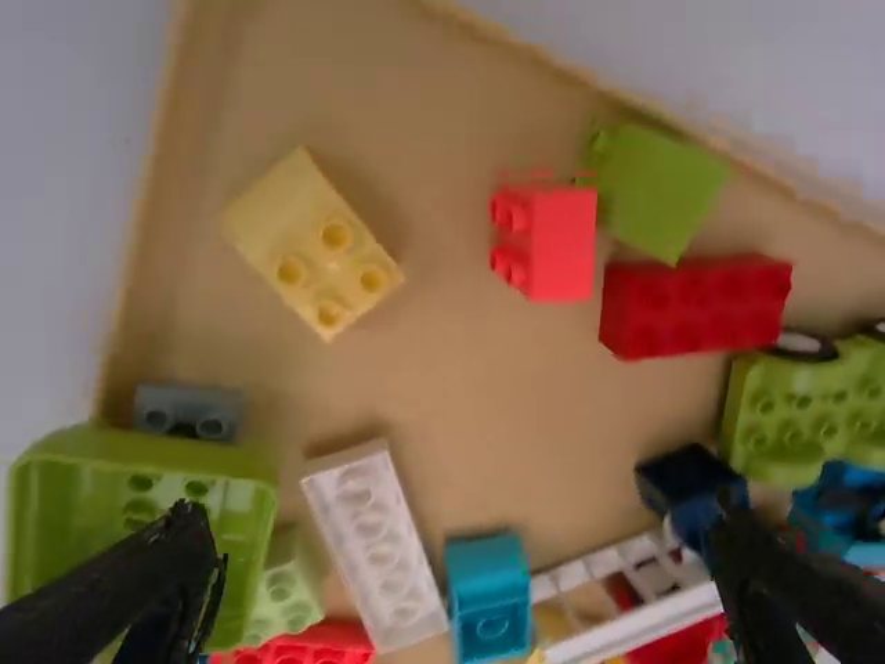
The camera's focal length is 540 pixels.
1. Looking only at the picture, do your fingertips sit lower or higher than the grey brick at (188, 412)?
In the picture, the fingertips appear lower than the grey brick at (188, 412).
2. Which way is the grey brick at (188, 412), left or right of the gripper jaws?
My answer: left.
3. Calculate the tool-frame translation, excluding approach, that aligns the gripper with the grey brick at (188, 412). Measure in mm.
Move 84 mm left and 23 mm down.
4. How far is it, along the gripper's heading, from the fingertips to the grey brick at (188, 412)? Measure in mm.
Around 71 mm forward.
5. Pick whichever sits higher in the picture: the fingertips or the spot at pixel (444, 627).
The fingertips are higher in the picture.
